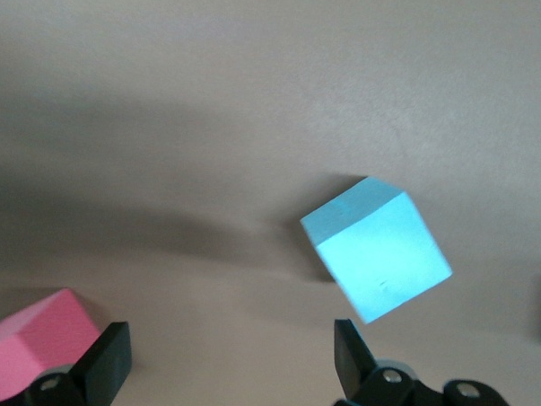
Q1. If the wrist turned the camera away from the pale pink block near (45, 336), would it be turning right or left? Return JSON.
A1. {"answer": "right"}

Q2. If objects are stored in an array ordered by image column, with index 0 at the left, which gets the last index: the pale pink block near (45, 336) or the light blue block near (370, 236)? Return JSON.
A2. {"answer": "the light blue block"}

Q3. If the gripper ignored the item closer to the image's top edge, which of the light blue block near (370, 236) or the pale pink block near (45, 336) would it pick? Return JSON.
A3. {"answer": "the pale pink block"}

